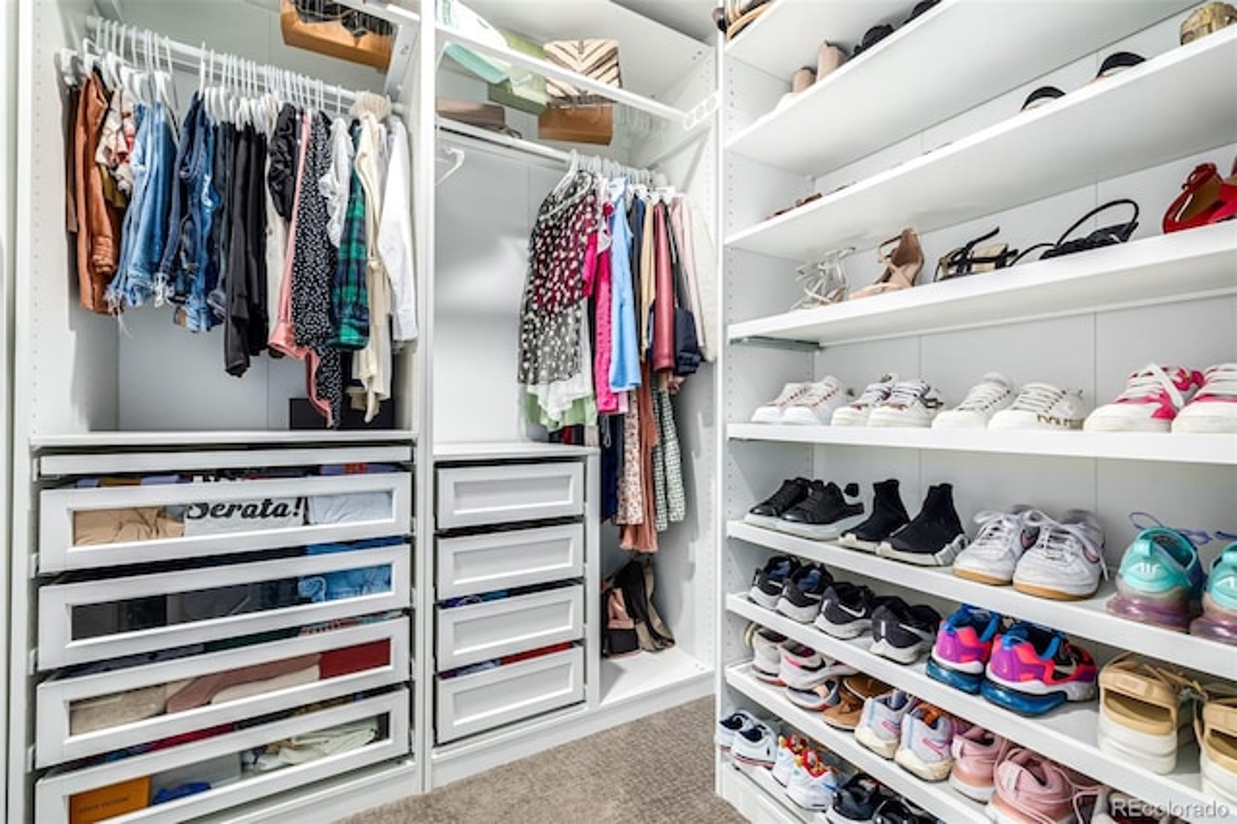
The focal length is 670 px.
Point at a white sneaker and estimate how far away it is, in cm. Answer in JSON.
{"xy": [1147, 401], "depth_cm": 98.5}
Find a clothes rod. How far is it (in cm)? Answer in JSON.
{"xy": [198, 57], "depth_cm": 153.8}
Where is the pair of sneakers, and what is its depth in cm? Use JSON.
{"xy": [1015, 407], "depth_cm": 113.0}
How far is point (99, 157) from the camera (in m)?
1.387
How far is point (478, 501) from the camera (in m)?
1.691
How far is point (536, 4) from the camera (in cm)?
199.2
